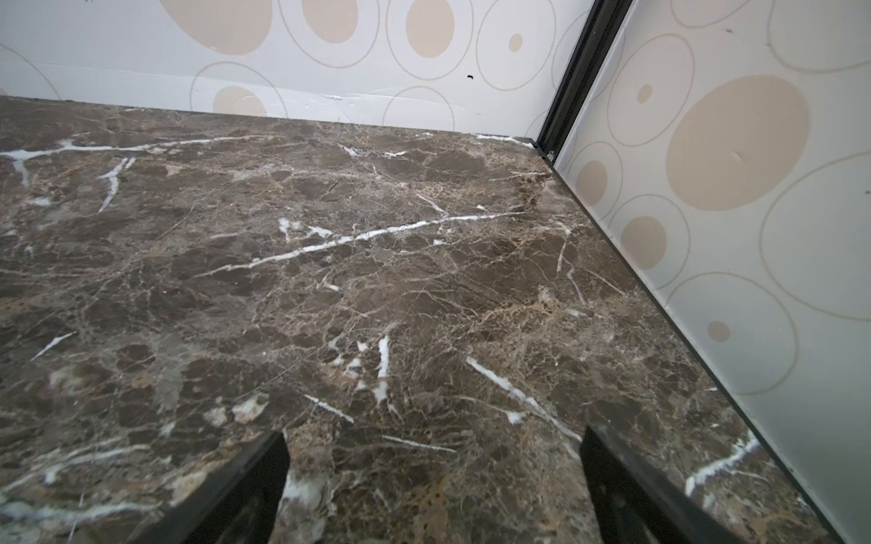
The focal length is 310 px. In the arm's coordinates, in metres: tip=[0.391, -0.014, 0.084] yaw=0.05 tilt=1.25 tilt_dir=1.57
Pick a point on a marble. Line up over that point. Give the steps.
Marble: at (367, 289)
Spot straight below the gripper: (411, 496)
Error right in the picture ≈ -0.039 m
Error up in the picture ≈ 0.113 m
Picture right, in the arm's axes = (cos(yaw), sin(yaw)) = (cos(0.05), sin(0.05)) = (0.999, 0.050)
Picture up, in the arm's axes = (-sin(yaw), cos(yaw)) = (-0.050, 0.999)
Move = error right * picture right + error up * picture up = -0.039 * (0.999, 0.050) + 0.113 * (-0.050, 0.999) = (-0.045, 0.111) m
Goal = tip + move = (0.391, -0.014) + (-0.045, 0.111) = (0.346, 0.097) m
Length of the move = sqrt((-0.045)^2 + 0.111^2) = 0.120 m
Lined up before moving (within 0.02 m)? 0.120 >= 0.02, so no
